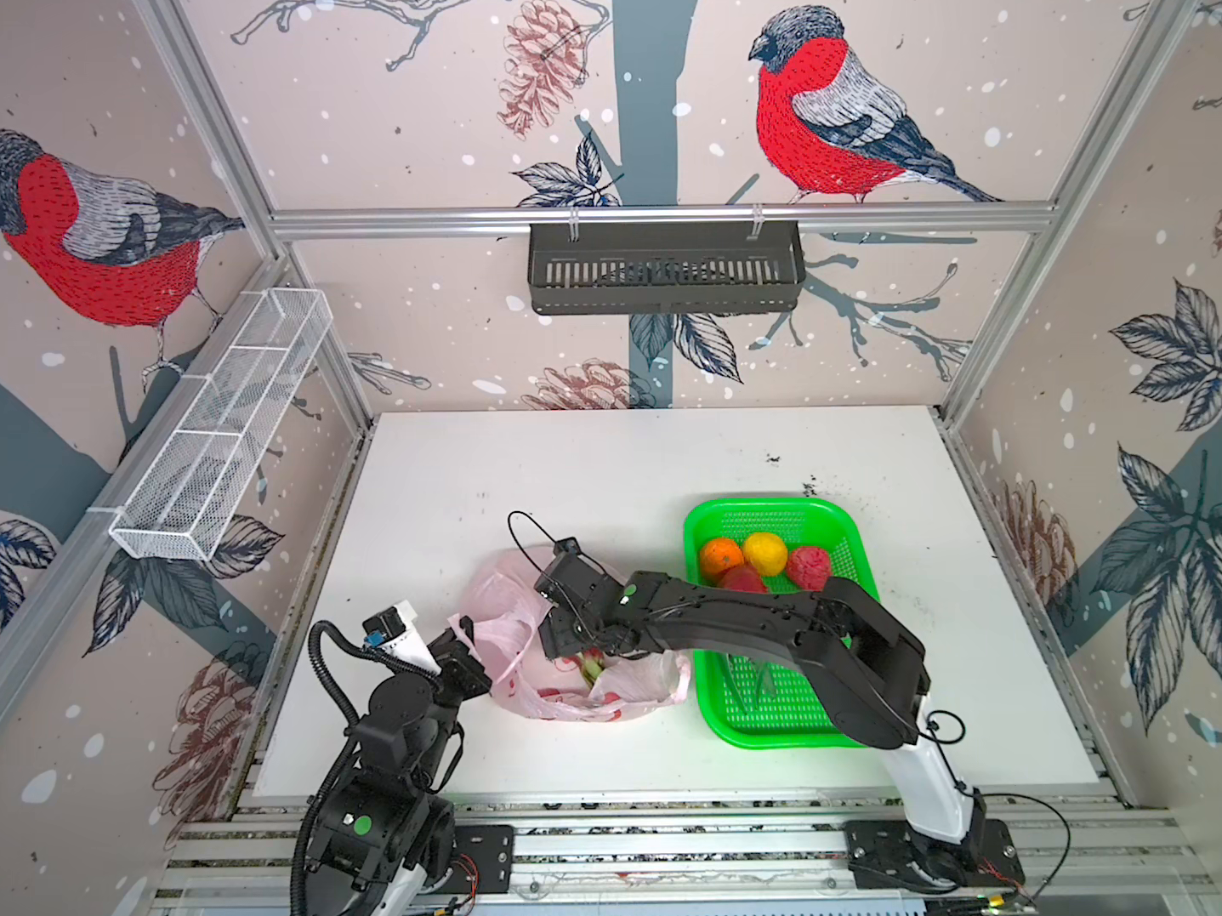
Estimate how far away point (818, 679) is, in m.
0.511
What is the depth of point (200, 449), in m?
0.771
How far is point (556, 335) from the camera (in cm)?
115.7
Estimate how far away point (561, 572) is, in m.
0.701
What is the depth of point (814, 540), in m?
0.977
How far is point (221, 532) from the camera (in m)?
0.693
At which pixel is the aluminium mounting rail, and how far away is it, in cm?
(571, 854), 75.6 cm
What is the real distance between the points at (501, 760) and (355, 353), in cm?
78.7
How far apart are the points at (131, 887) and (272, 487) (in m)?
0.536
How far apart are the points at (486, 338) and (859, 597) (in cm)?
84.1
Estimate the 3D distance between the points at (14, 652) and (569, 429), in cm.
88.1
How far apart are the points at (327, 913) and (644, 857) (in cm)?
37.5
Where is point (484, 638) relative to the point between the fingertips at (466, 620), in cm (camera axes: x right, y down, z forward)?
2.3, 2.2, -0.3
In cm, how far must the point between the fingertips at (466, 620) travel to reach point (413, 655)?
11.0
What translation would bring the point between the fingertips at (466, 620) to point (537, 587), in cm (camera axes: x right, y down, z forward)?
10.0, -5.5, -6.5
